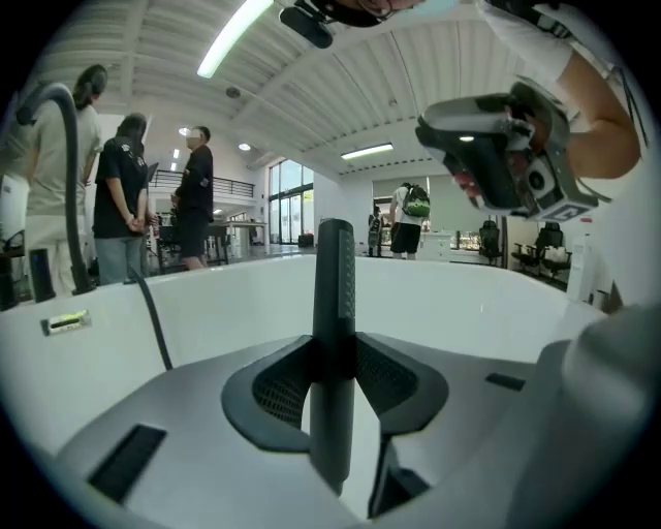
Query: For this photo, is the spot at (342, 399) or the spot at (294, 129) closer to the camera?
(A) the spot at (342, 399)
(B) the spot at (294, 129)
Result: A
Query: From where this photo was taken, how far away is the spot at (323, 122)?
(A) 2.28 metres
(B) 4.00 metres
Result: A
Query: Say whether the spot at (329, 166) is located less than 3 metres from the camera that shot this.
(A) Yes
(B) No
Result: B
